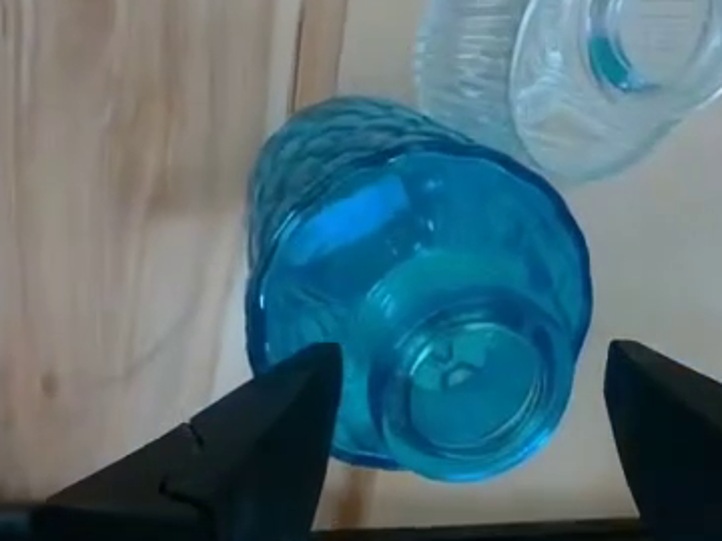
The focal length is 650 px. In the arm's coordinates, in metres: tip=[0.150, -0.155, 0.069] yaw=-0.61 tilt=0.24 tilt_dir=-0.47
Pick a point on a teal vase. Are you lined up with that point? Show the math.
Teal vase: at (420, 317)
Going straight down, the gripper lands at: (479, 373)
Gap right in the image ≈ -0.009 m
Gap up in the image ≈ 0.012 m
Image right, in the arm's axes = (cos(yaw), sin(yaw)) = (cos(-0.61), sin(-0.61)) = (0.820, -0.573)
Image up, in the arm's axes = (-sin(yaw), cos(yaw)) = (0.573, 0.820)
Move = gap right · image right + gap up · image up = -0.009 · (0.820, -0.573) + 0.012 · (0.573, 0.820) = (-0.001, 0.015) m
New position = tip + move = (0.150, -0.155) + (-0.001, 0.015) = (0.149, -0.140) m
Length of the move = √((-0.001)² + 0.015²) = 0.015 m
Lined up (within 0.02 m)? 0.015 < 0.02, so yes
